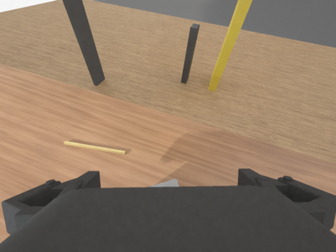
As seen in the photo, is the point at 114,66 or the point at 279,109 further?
the point at 114,66

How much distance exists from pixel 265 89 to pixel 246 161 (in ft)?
7.16

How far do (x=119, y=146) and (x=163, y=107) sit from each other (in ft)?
4.50

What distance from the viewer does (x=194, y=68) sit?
210.7cm

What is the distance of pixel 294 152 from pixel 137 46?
271.5 cm

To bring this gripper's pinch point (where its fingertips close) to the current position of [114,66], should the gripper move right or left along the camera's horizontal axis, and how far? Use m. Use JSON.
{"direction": "left", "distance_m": 0.739}

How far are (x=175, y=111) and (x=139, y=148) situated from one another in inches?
53.32

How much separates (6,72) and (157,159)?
305 millimetres

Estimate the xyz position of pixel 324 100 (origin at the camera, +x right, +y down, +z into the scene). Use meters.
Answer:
(2.028, -0.331, 1.855)

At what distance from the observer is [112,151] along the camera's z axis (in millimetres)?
164

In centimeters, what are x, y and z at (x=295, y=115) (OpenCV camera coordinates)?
(144.3, -11.6, 161.8)

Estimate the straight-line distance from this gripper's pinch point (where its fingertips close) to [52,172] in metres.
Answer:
0.12

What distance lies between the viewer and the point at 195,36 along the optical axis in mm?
1414

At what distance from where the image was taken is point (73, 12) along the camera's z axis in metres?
1.15

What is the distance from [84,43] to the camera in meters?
1.33

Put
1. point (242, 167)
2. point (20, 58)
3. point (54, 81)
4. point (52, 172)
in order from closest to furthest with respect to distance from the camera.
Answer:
point (52, 172), point (242, 167), point (54, 81), point (20, 58)

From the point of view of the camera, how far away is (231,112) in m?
1.57

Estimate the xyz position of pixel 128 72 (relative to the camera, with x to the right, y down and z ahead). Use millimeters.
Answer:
(-535, -717, 1904)

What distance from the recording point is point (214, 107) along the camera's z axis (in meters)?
1.60

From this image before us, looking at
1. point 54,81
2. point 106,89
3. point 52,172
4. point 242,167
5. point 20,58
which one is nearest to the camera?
point 52,172

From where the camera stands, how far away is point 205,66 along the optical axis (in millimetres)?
2173

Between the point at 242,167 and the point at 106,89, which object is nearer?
the point at 242,167

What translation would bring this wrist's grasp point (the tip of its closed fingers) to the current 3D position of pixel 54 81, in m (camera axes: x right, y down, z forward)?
(-0.192, -0.116, 0.131)

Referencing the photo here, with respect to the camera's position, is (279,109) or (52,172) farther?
(279,109)

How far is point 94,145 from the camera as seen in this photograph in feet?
0.56

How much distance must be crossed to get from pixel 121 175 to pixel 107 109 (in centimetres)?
10.4
